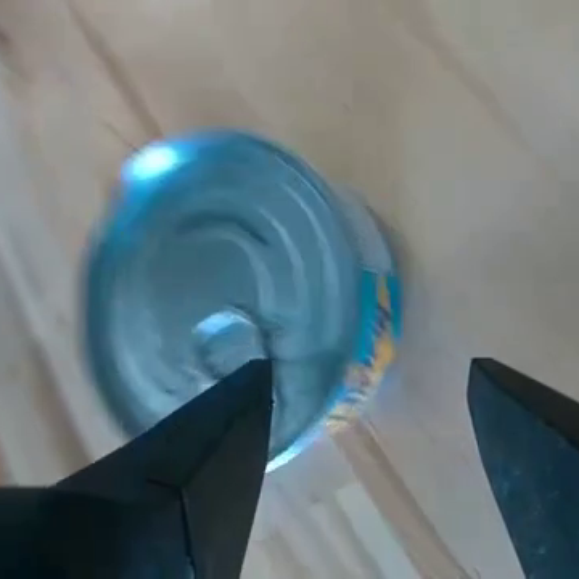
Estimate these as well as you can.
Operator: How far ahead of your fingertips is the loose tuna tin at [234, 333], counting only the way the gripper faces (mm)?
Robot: The loose tuna tin at [234, 333]: 23 mm.
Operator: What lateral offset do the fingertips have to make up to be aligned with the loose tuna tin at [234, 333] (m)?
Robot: It's 0.034 m to the left.
